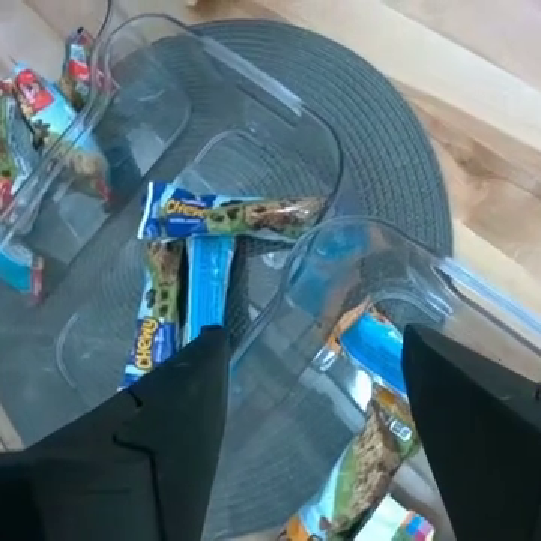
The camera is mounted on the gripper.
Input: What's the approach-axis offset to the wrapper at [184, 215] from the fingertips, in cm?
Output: 20.0 centimeters
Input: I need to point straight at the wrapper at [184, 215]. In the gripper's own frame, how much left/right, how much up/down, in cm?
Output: 7.0 centimeters to the left, 2.2 centimeters down
